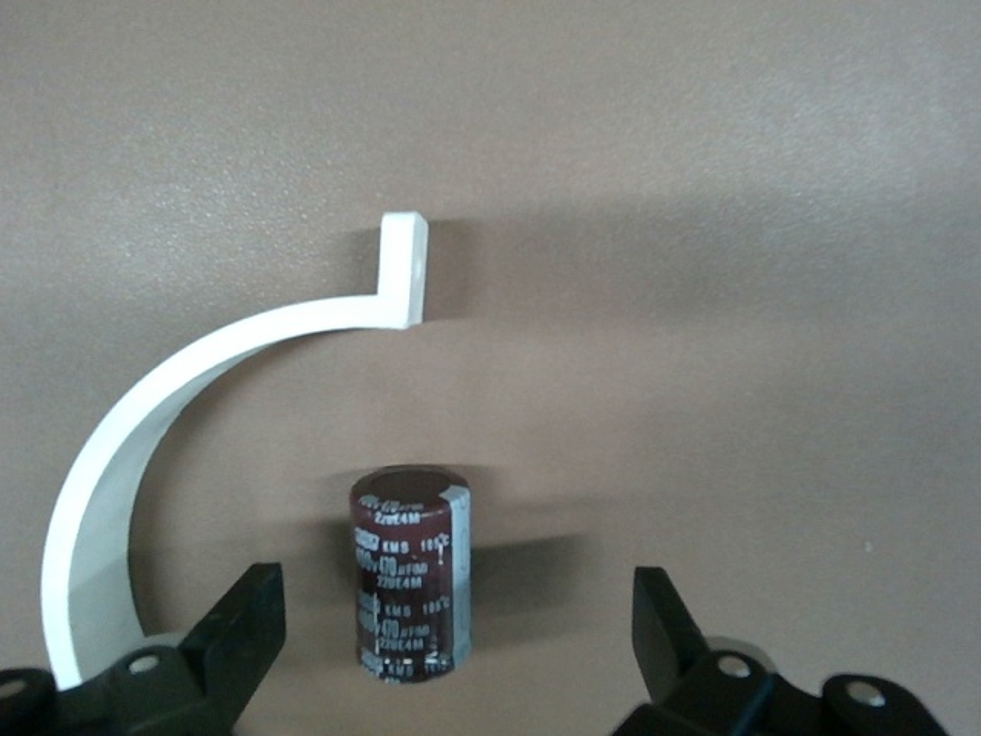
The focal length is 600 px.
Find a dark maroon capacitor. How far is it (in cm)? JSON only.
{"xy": [410, 509], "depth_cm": 13.6}
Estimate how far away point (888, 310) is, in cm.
15.8
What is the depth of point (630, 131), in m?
0.147
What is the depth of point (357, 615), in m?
0.147
